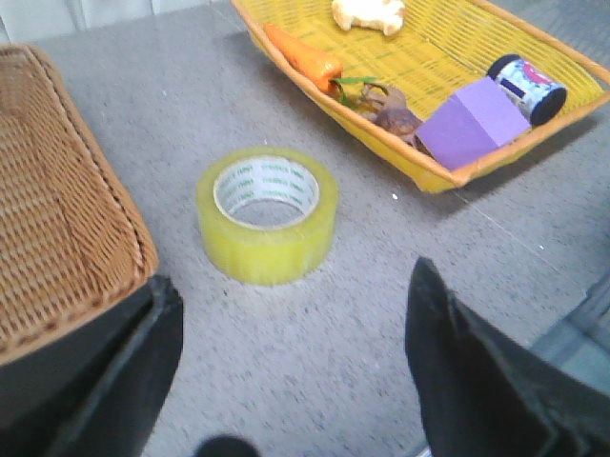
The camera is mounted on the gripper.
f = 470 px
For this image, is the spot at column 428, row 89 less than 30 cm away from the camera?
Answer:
No.
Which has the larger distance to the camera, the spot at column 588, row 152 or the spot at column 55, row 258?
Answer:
spot at column 588, row 152
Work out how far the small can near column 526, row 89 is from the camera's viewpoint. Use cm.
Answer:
49.6
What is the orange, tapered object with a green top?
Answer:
It is a carrot, probably a toy one.
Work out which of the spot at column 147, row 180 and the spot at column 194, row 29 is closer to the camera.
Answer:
spot at column 147, row 180
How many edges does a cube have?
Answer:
A cube has twelve edges.
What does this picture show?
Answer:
A robot gripper's dark fingers reach over a speckled grey table holding a roll of tape, an empty brown woven basket and a yellow basket of small items.
